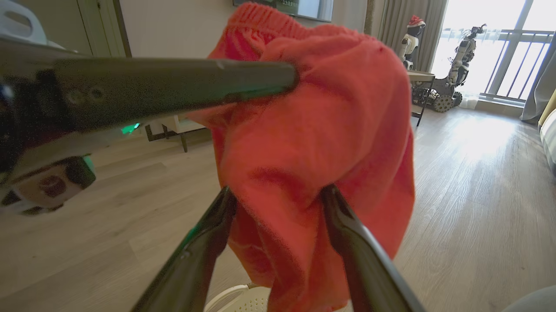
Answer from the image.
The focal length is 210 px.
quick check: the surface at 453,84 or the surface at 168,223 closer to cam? The surface at 168,223
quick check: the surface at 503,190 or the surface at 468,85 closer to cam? The surface at 503,190
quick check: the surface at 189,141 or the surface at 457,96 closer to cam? The surface at 189,141
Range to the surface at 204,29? 5.5 feet
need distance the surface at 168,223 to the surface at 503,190 5.3 feet
